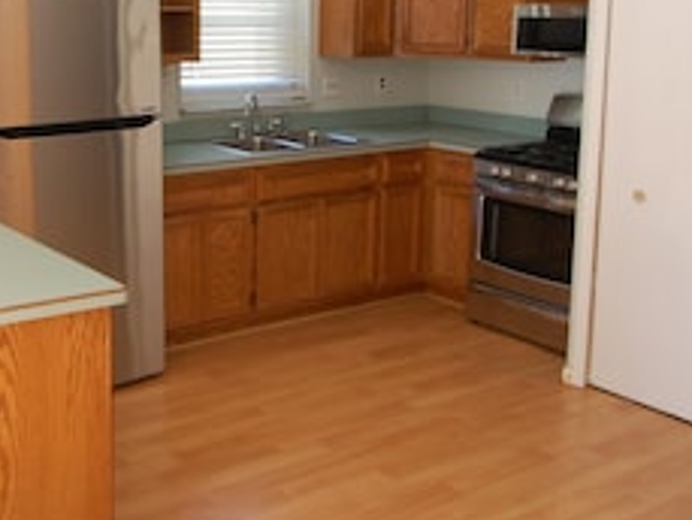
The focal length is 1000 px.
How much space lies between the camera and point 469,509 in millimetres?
3472

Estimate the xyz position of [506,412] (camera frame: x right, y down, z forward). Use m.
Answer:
(0.63, 0.61, 4.26)

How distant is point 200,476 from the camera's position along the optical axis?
357 cm

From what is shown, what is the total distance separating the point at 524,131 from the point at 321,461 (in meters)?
2.71

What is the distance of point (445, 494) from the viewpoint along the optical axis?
11.7 feet

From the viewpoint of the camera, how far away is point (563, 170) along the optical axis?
15.3 ft

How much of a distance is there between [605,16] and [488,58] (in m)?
1.37

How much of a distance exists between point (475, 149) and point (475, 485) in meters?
2.13

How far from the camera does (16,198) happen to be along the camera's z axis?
381cm

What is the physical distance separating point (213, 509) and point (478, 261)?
7.47 feet

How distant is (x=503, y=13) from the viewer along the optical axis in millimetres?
5247

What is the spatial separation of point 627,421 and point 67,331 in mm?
2531

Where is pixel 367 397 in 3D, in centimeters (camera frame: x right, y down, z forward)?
(7, 57, 434)

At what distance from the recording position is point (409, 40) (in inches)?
221

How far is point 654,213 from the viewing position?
13.7ft

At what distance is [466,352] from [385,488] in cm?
146

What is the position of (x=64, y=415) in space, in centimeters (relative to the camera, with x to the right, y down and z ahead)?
(-74, 41, 260)

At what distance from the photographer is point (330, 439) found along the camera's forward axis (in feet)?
12.9
